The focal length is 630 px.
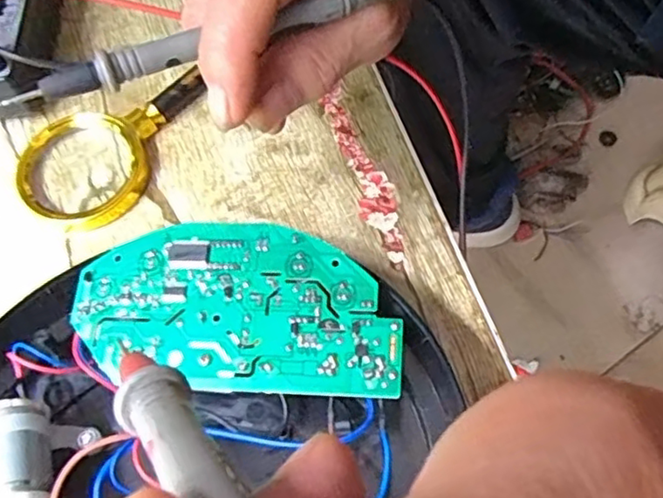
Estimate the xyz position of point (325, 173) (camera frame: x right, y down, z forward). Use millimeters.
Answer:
(-3, -41, 347)

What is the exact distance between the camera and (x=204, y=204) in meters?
0.345

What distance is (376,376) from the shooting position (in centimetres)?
25.5

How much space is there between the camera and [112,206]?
34.3 centimetres

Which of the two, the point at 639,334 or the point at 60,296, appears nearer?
the point at 60,296

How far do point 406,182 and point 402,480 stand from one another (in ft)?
0.514

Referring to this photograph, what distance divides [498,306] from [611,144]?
315mm

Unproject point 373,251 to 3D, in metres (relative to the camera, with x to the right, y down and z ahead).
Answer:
(0.022, 0.001, 0.326)

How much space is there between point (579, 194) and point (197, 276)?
71.8cm

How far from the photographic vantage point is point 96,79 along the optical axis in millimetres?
213

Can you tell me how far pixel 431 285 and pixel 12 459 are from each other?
0.194 m

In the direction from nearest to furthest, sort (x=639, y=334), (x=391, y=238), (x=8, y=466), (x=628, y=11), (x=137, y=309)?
1. (x=8, y=466)
2. (x=137, y=309)
3. (x=391, y=238)
4. (x=628, y=11)
5. (x=639, y=334)

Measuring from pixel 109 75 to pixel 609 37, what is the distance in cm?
38.7

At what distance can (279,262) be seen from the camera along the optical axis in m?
0.278

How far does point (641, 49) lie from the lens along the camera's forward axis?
46.2 cm

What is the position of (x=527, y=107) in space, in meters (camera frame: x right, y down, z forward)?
(0.287, -0.207, 0.913)

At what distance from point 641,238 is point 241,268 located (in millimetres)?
716

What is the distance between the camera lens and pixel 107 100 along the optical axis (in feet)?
1.234

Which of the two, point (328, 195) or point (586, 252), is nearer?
point (328, 195)

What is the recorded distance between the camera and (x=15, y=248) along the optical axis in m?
0.342

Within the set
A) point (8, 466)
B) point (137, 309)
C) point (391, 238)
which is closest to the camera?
point (8, 466)

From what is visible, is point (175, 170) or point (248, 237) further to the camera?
point (175, 170)

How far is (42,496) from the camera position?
235 mm
